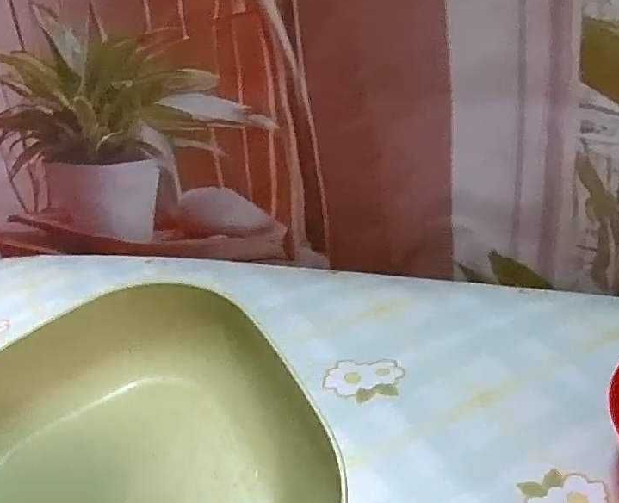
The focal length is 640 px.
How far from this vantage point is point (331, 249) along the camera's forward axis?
0.57 m

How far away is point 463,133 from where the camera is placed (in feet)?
1.54

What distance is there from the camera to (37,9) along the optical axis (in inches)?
20.84

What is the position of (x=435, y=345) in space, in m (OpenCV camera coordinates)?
(0.077, 0.056, 0.387)

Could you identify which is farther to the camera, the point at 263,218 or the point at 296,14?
the point at 263,218

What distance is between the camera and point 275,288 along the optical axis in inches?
18.31

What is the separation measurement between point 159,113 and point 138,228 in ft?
0.41

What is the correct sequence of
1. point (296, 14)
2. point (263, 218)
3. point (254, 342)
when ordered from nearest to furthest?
point (254, 342)
point (296, 14)
point (263, 218)

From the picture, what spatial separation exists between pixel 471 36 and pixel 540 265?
0.19 metres

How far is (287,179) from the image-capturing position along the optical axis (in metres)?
0.55

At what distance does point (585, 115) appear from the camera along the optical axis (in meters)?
0.42

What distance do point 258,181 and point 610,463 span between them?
37.2 cm

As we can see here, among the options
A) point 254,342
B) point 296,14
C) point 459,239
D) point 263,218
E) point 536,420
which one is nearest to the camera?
point 254,342

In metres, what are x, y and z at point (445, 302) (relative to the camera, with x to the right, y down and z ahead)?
(0.092, 0.033, 0.428)

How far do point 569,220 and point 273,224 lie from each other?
254 millimetres

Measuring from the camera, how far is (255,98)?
1.679 ft

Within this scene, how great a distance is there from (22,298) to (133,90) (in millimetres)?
203

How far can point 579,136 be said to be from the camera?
1.420 feet

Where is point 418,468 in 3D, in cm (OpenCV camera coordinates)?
(5.4, 10.5, 30.1)

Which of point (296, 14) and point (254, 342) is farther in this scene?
point (296, 14)

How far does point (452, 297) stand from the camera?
434 millimetres

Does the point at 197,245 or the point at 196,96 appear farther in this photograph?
the point at 197,245

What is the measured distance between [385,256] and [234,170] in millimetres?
149
